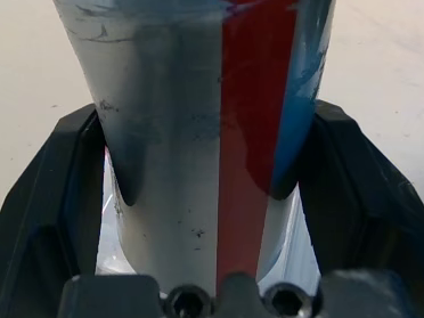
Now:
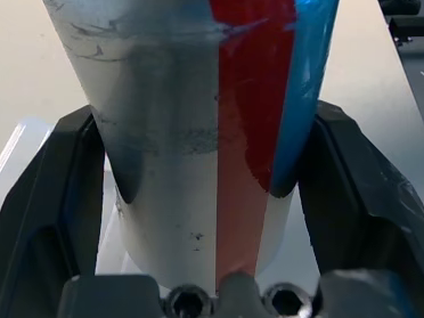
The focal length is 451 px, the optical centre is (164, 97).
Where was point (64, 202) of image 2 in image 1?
on the gripper
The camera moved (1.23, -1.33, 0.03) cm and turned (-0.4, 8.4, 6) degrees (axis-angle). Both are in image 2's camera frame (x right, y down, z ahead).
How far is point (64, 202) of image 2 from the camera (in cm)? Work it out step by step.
In image 1: it moves with the camera, so can't triangulate
Estimated depth: about 9.4 cm
